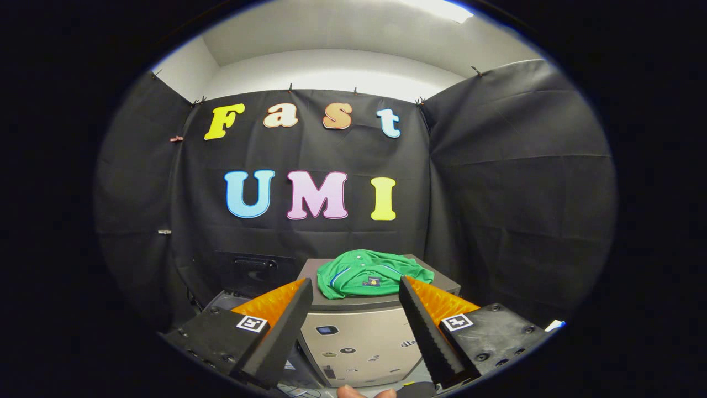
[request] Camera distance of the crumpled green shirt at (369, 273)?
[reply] 37.8 centimeters
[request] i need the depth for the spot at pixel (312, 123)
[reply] 102.8 centimeters
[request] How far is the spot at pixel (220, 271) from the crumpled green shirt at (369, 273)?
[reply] 60.0 centimeters
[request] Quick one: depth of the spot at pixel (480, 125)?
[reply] 65.0 centimeters
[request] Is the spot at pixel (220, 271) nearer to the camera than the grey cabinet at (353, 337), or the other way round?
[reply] the grey cabinet at (353, 337)
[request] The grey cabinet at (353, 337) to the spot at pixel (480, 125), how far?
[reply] 105.5 centimeters
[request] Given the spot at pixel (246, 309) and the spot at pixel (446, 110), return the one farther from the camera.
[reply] the spot at pixel (446, 110)
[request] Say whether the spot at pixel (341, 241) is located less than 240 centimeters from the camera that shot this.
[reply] yes
